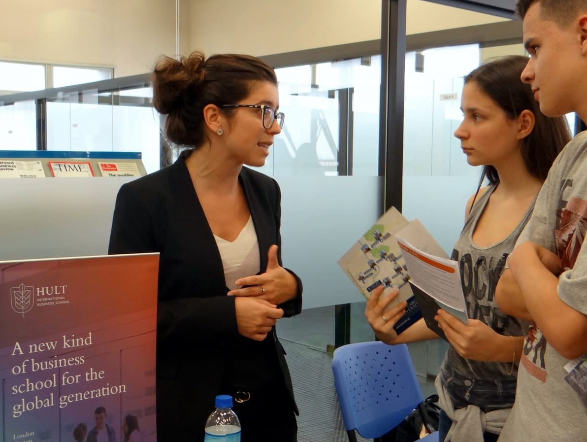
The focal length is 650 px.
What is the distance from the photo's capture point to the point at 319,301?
333 cm

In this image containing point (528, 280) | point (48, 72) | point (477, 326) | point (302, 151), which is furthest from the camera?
point (302, 151)

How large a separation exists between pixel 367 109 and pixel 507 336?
202 centimetres

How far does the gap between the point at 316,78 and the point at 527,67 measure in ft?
6.55

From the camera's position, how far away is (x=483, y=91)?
189cm

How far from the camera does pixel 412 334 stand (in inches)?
80.9

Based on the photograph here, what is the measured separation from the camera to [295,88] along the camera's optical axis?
3.26 meters

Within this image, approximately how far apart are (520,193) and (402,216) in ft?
1.16

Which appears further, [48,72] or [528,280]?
[48,72]

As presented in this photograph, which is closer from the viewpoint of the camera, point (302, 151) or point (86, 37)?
point (86, 37)

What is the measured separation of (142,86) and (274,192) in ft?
3.20

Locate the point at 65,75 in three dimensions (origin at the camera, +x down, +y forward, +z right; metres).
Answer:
(-0.56, 2.55, -0.88)

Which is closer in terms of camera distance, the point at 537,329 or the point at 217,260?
the point at 537,329

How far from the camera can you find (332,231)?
3.37 meters

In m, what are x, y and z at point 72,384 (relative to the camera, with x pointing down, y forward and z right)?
(0.29, 1.15, -0.39)

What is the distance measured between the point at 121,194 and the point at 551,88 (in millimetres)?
1115

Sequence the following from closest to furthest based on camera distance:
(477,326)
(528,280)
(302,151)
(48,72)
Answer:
(528,280)
(477,326)
(48,72)
(302,151)

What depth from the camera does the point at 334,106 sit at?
3.38 meters

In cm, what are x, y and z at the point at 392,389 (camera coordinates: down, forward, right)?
(72, 277, 42)

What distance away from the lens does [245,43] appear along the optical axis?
3.03 meters

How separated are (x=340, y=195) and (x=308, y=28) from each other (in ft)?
2.79

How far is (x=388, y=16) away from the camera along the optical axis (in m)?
3.46

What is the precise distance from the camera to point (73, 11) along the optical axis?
2.56 metres
